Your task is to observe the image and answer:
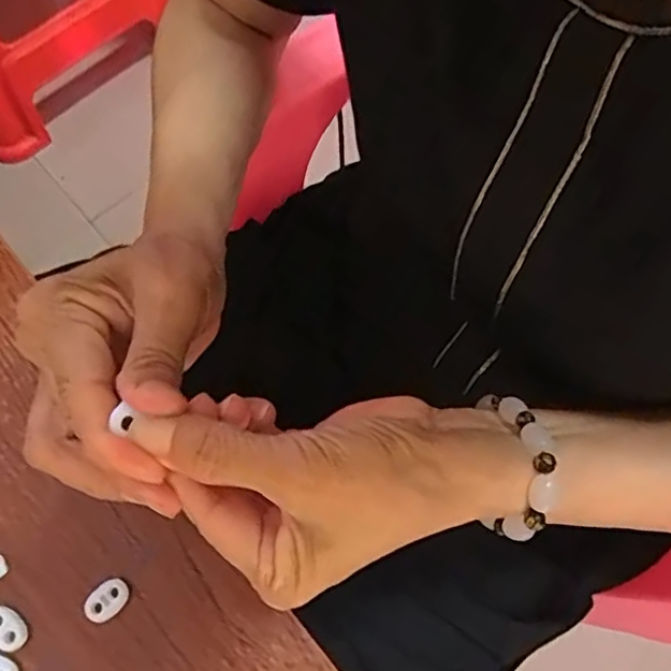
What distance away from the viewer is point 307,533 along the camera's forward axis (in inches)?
8.64

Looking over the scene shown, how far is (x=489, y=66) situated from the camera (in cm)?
37.7

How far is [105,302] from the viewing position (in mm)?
245

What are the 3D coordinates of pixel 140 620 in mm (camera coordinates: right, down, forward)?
(-98, 143, 312)

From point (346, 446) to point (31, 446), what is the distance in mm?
128

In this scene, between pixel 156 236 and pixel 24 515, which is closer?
pixel 156 236

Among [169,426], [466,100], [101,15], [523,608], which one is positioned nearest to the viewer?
[169,426]

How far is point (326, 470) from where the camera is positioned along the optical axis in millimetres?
205

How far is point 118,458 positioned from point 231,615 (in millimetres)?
141

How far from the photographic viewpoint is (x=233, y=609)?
0.318 meters

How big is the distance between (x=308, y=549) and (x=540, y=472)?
0.295 ft

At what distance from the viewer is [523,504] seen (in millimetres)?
232

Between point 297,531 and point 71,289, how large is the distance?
0.124 meters

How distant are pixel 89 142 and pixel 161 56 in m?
0.705

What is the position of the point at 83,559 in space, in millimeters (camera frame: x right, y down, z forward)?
(-129, 115, 321)

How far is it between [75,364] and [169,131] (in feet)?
0.538

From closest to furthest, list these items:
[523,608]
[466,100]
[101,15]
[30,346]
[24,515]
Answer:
[30,346]
[24,515]
[466,100]
[523,608]
[101,15]

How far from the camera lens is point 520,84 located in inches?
14.82

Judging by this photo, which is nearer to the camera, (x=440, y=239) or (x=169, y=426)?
(x=169, y=426)

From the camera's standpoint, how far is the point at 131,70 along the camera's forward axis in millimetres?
1044

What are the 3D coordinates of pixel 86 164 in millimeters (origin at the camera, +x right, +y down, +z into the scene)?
(-383, -261, 995)

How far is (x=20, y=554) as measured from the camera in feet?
1.053
